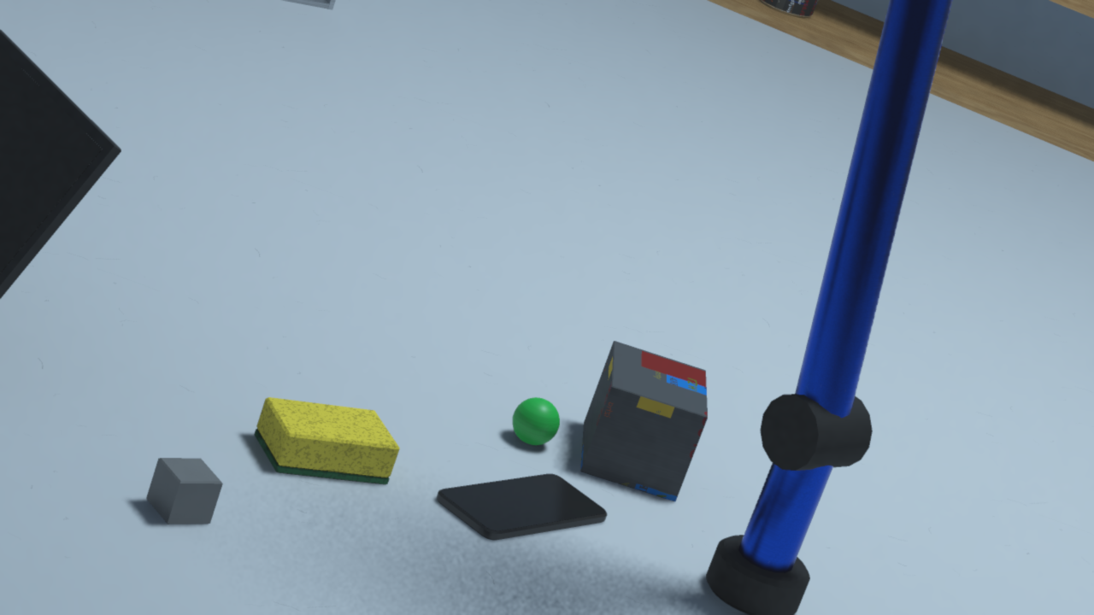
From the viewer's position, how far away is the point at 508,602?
206.3 centimetres

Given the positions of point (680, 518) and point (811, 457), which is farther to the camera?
point (680, 518)

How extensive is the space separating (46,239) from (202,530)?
251 mm

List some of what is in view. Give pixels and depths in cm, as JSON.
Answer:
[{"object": "cube", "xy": [184, 490], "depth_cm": 199.3}, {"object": "sponge", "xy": [326, 441], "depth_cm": 213.8}]

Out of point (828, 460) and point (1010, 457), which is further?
point (1010, 457)

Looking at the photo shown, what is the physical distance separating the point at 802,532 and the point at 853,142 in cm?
143.6

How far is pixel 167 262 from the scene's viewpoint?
2.447 metres

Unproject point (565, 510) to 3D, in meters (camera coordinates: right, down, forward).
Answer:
(0.015, 0.161, 2.223)

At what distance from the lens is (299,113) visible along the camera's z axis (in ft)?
9.637

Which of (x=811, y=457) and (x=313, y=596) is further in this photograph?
(x=811, y=457)

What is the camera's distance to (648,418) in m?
2.303

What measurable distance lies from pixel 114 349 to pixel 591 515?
40.4 centimetres

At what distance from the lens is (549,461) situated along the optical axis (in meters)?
2.321

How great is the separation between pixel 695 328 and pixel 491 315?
0.245 meters

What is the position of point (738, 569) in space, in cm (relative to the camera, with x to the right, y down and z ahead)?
(14.8, 20.3, 216.8)

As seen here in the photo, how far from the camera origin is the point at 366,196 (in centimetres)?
277.0

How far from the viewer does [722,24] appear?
388.5cm

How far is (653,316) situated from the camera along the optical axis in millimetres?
2721
